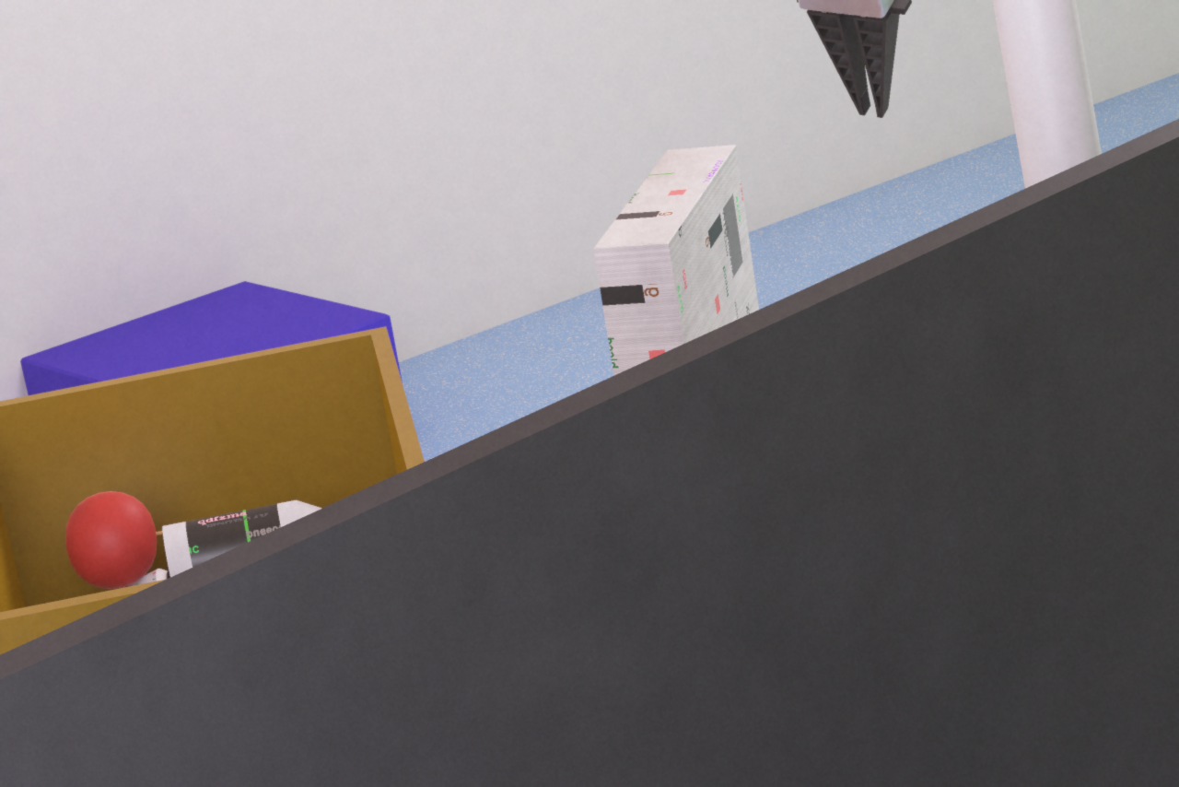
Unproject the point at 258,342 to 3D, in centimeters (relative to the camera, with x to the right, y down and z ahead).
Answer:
(-47.8, -7.4, 446.5)

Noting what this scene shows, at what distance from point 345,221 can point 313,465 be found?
2.67 metres

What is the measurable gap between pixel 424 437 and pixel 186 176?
21.11 inches

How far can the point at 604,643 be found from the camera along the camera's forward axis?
1354 millimetres

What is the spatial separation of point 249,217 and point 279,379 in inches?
102.50

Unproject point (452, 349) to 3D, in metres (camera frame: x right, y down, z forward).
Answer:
(-0.220, -0.070, 4.970)

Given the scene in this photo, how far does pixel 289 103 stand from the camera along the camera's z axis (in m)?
4.74

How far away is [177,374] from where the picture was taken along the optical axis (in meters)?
2.16

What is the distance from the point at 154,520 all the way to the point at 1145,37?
12.775ft

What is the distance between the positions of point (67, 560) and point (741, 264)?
53.4cm

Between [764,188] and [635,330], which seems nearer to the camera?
[635,330]

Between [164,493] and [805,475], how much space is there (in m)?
0.86

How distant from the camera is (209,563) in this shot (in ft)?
4.02

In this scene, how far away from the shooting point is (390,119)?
4.85 meters

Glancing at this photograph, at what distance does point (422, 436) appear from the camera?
15.146ft

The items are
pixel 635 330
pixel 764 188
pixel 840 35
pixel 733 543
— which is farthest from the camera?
pixel 764 188

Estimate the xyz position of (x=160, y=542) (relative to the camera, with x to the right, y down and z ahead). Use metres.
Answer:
(-0.304, 0.106, 2.195)

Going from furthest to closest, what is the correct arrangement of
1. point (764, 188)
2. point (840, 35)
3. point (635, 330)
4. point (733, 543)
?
1. point (764, 188)
2. point (840, 35)
3. point (635, 330)
4. point (733, 543)

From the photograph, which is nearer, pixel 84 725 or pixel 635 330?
pixel 84 725

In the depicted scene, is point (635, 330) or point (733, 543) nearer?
point (733, 543)

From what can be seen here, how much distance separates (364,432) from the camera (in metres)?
2.19

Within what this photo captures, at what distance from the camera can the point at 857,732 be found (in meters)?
1.47

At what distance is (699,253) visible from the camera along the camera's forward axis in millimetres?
2158
